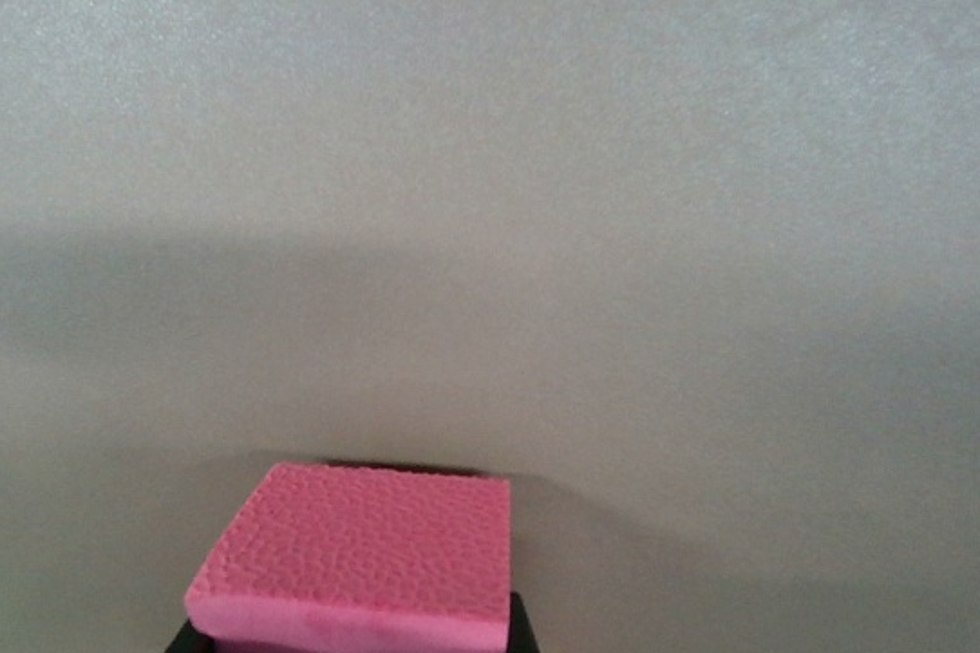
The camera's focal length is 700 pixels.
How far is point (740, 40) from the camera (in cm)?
14.9
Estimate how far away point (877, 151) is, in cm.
15.1
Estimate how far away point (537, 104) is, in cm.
15.9
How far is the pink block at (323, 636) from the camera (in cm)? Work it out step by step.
Actual size ≈ 5.6 cm
Opposite edges: (212, 636), (505, 636)
Size in pixels = 505 − 212 = 293 px
Distance = focal length × actual size / size in pixels = 700 × 5.6 / 293 = 13.4 cm
